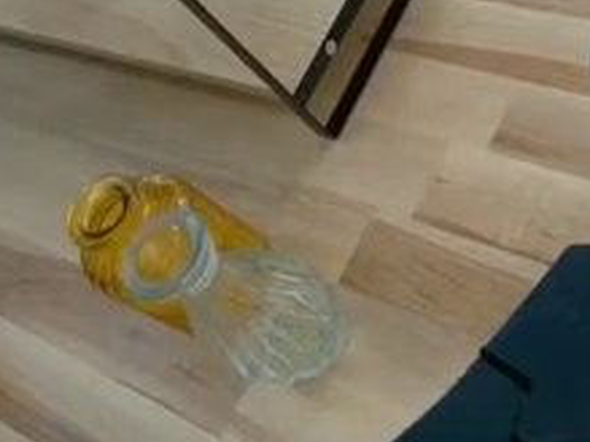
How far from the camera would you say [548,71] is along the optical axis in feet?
1.436

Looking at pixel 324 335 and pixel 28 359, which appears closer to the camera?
pixel 324 335

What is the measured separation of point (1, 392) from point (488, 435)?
51.1 cm

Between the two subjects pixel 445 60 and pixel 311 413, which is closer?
pixel 311 413

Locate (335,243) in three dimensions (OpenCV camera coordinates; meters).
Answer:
(0.022, 0.012, 0.464)

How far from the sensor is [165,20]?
539 mm

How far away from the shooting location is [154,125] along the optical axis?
57.4 centimetres

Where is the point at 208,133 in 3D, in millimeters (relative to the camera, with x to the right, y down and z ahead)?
(-48, -53, 546)

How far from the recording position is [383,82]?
1.618 ft

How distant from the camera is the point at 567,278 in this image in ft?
0.291

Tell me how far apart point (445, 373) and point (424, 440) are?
0.348 metres

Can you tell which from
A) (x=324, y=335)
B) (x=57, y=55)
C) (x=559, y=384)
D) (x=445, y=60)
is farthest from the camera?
(x=57, y=55)

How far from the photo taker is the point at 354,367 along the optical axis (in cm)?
42.7

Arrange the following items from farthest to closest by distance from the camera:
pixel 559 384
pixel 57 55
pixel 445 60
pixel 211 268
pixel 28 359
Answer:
pixel 57 55, pixel 28 359, pixel 445 60, pixel 211 268, pixel 559 384

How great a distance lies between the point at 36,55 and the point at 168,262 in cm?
32.1

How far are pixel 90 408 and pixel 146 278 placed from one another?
4.95 inches

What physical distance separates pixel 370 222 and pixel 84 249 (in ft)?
0.435

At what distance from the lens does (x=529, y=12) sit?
0.460 metres

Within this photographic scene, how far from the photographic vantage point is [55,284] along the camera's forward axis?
21.84 inches

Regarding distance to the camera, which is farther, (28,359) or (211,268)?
(28,359)

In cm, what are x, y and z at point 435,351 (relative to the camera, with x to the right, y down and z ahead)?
(6.5, 6.0, 40.8)

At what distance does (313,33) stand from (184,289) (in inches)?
6.32

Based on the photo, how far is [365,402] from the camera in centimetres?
41.6
